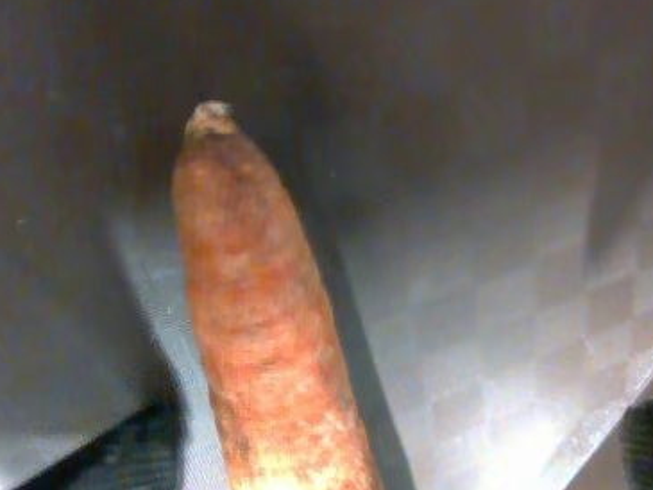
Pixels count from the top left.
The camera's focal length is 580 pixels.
<question>In three-dimensional space, how far apart are pixel (x=439, y=276) and pixel (x=333, y=401)?</question>
<answer>3.0 cm</answer>
<question>Could you estimate how far pixel (x=126, y=294) is from the camera?</question>
<answer>8.7 cm</answer>
<question>Depth comparison between pixel (x=333, y=401) and pixel (x=491, y=319): which is farther?</question>
<answer>pixel (x=491, y=319)</answer>
<question>Work out how far pixel (x=439, y=276) is from the camera's viewpoint.</question>
<answer>10.1 cm</answer>
<question>How far into the scene is pixel (x=16, y=446), counting from the camera?</question>
<answer>9.4 cm</answer>
